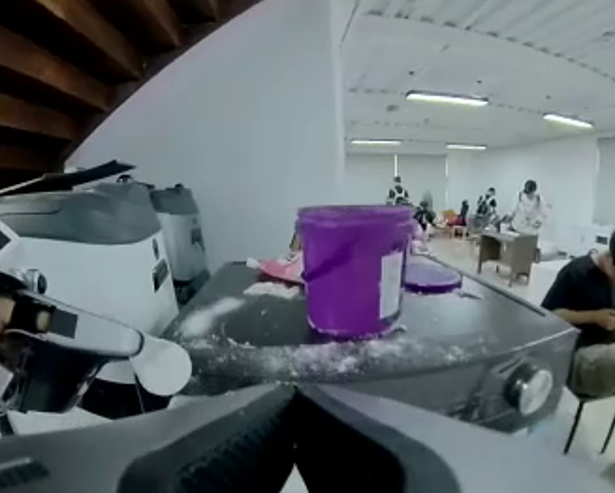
| pixel (523,332) depth value | 33 cm. |
| nearer to lens (pixel (96,132) / pixel (457,125)) | Pixel (96,132). |
| depth to pixel (350,222) | 32 cm. |
